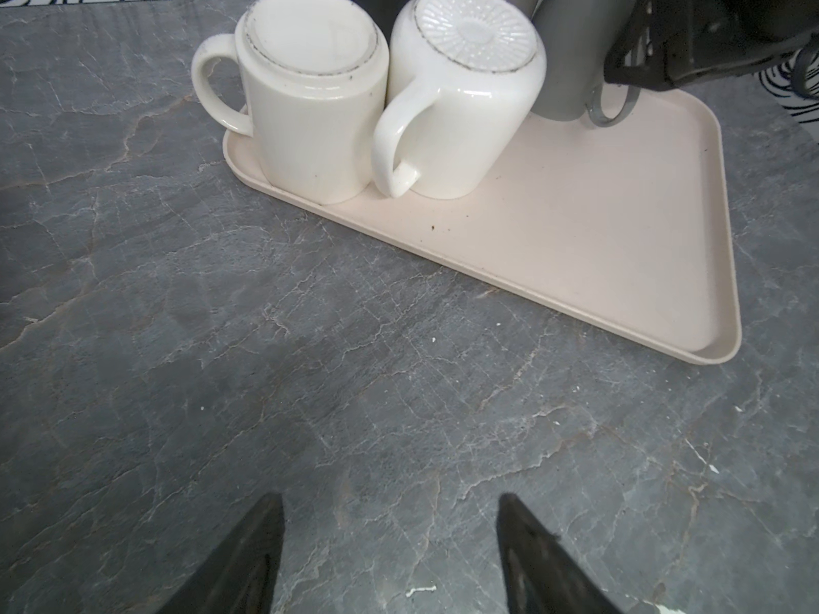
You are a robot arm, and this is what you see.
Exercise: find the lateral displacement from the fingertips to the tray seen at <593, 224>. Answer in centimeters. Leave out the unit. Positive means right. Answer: +16.3
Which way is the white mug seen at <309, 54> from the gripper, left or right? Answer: left
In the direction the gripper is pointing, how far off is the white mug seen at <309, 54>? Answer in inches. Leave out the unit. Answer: 6.0
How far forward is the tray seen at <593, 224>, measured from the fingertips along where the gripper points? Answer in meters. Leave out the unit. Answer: 0.207
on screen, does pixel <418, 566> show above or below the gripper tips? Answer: below
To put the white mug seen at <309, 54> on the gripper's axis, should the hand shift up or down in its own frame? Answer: up
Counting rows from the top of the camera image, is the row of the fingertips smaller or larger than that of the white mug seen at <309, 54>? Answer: larger
